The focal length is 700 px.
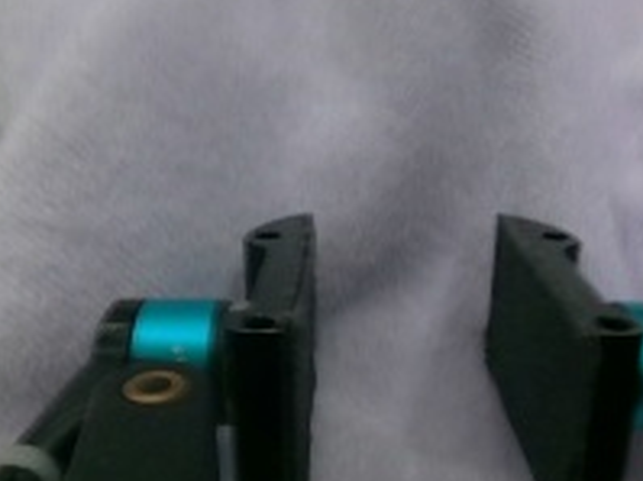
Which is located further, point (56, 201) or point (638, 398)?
point (56, 201)

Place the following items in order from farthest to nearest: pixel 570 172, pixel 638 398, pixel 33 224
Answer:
pixel 570 172, pixel 33 224, pixel 638 398

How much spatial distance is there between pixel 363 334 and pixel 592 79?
72 millimetres

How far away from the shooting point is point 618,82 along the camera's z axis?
0.137 meters

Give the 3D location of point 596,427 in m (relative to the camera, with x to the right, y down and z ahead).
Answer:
(0.030, 0.020, 0.074)

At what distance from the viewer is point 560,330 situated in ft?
0.261

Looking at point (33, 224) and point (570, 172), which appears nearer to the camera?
point (33, 224)

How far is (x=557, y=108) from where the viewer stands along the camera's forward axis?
5.13 inches

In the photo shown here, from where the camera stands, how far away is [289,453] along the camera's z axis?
0.264 feet

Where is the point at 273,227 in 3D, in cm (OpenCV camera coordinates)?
(-0.7, -0.2, 10.2)

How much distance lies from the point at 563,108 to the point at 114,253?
8.5cm

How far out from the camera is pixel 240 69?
0.127 metres

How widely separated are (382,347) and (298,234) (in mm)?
24

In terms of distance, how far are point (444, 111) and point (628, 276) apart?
42 millimetres

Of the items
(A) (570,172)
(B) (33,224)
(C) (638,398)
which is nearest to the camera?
(C) (638,398)

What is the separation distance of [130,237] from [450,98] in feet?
0.203

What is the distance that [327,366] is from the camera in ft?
0.337

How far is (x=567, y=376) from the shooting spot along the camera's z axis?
0.079 m

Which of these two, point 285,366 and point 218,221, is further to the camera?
point 218,221

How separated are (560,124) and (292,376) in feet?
0.257

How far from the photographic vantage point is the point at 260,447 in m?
0.079

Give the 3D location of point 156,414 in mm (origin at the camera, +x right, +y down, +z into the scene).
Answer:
(-16, 17, 68)

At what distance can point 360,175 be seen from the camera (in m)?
0.116
